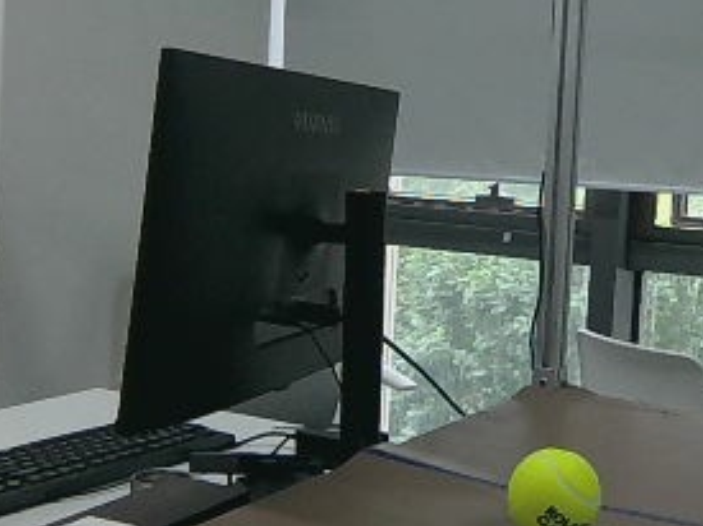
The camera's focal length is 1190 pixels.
Say which is more distant from the camera: the surface at [318, 465] or the surface at [29, 238]. Use a full sentence.
=> Of the surface at [318, 465] and the surface at [29, 238], the more remote from the camera is the surface at [29, 238].
Tell me if the surface at [19, 254] is nearer to the camera than 1 metre. (Y/N)
=> N
Which of the surface at [95, 95] or the surface at [423, 476] is the shorter distance from the camera? Use a full sentence.
=> Looking at the surface at [95, 95] and the surface at [423, 476], the camera sits closer to the surface at [423, 476].
From this vantage point, how far off is the surface at [218, 284]? Use a full sentence.
=> Along the camera's viewing axis, the surface at [218, 284] is 1.07 metres out.
Check: the surface at [144, 455] nearer than 3 metres to camera? (Y/N)
=> Y
